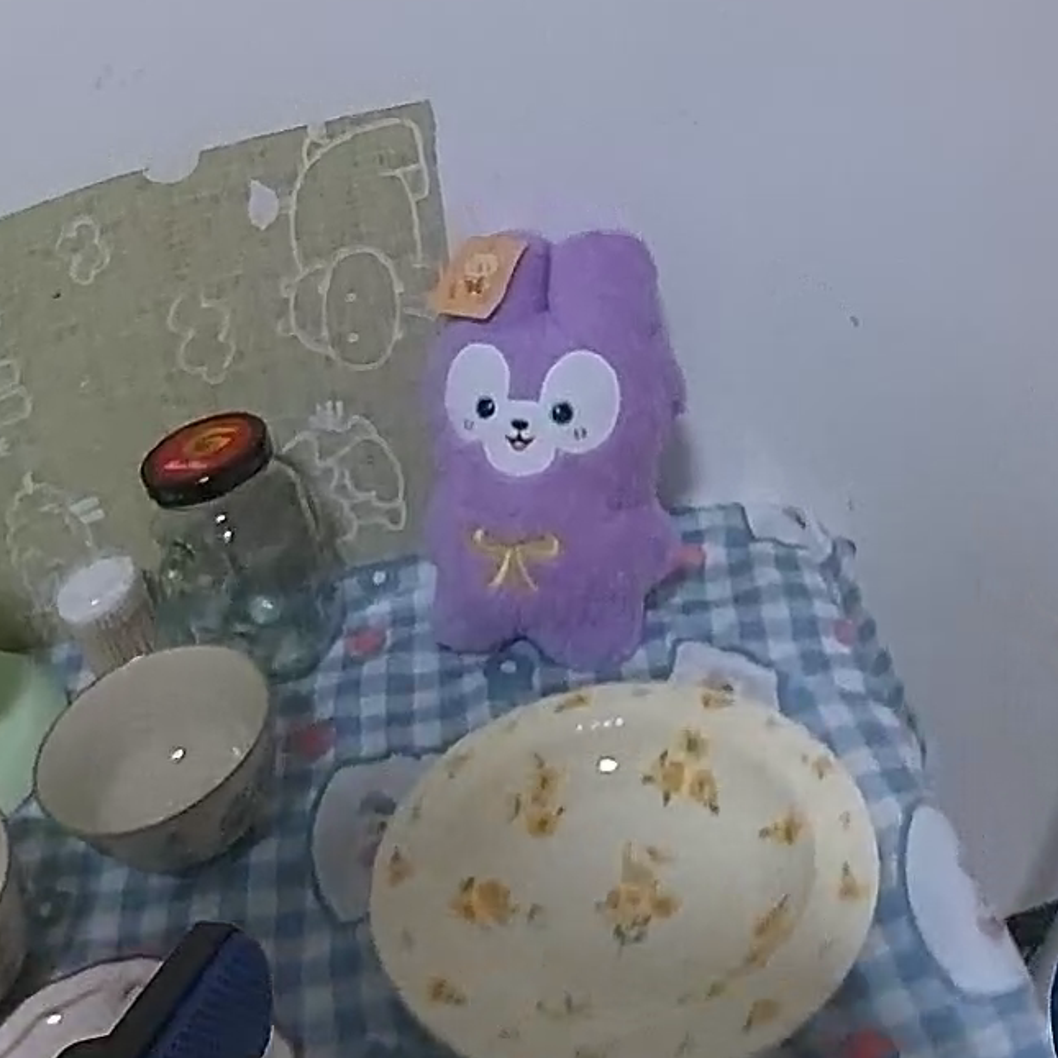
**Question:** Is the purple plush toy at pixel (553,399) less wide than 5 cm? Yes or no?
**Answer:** No.

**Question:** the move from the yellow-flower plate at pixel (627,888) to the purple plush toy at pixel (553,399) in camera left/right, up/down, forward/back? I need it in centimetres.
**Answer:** 3.8 left, 22.5 up, 5.2 forward

